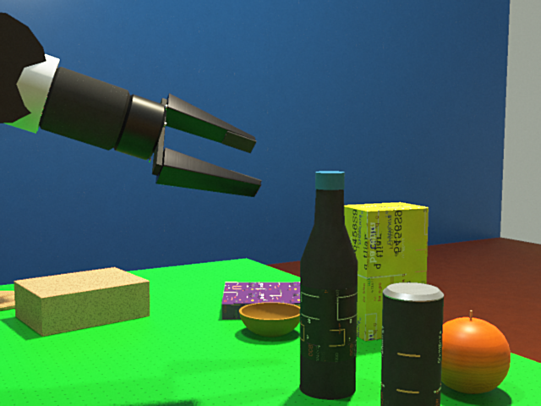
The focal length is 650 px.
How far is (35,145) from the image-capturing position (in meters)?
3.79

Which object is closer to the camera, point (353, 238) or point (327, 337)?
point (327, 337)

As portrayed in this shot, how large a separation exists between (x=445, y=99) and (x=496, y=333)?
5.00 meters

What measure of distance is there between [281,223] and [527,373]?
156.66 inches

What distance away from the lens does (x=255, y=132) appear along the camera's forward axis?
14.851 ft

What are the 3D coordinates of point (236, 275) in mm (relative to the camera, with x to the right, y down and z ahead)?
(-65, 138, 1235)

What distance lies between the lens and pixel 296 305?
904 millimetres

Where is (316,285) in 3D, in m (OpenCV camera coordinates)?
(0.046, 0.083, 0.652)

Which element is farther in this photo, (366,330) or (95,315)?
(95,315)

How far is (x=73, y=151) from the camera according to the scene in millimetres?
3905

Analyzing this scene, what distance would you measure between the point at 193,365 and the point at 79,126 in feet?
1.03

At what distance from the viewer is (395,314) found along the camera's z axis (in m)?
0.56

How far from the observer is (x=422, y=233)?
86.4cm

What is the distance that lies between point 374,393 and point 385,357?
12.3 centimetres

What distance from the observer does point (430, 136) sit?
5.37 metres

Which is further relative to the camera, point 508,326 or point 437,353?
point 508,326

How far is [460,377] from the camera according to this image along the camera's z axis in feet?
2.14
